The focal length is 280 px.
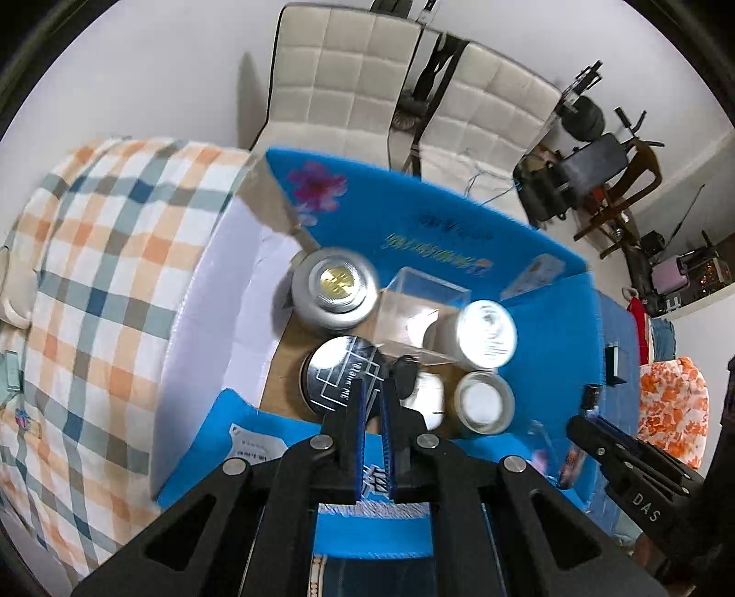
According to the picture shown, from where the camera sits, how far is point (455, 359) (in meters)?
0.252

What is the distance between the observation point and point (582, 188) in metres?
1.205

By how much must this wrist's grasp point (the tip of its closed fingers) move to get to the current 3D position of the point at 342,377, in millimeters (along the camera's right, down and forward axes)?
(-22, 17, 87)

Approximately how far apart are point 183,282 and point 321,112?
2.504 feet

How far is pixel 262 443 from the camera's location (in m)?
0.182

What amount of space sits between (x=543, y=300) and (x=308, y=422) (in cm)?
26.6

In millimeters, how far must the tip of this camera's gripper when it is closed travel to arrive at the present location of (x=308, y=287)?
104

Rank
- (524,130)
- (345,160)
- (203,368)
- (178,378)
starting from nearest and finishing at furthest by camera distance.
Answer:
1. (178,378)
2. (203,368)
3. (345,160)
4. (524,130)

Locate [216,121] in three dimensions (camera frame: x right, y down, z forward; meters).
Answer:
(-0.492, -0.612, 0.648)

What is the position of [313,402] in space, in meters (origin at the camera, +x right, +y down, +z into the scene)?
(-0.042, 0.069, 0.204)

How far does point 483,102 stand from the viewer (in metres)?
0.651

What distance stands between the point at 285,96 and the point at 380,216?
0.770 m

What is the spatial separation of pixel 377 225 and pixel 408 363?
0.395ft

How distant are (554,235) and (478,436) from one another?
5.961 feet

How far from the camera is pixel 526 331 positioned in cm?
27.4

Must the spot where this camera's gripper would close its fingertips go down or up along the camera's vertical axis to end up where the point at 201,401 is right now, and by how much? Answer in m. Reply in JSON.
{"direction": "down", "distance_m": 0.026}

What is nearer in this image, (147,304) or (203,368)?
(203,368)

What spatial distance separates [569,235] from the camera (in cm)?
159.0

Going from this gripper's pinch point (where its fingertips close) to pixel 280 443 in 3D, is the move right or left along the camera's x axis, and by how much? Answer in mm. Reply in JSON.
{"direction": "left", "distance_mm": 67}

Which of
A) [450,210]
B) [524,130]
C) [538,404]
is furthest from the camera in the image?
[524,130]

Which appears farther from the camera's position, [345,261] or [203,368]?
[345,261]

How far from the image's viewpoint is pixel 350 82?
2.054 feet

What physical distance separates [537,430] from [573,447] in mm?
76

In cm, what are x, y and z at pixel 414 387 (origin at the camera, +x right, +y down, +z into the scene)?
(3.9, 6.5, 23.6)

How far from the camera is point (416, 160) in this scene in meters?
0.803

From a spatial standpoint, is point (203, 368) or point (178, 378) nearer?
point (178, 378)

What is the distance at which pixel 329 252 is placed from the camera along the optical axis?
22.1 cm
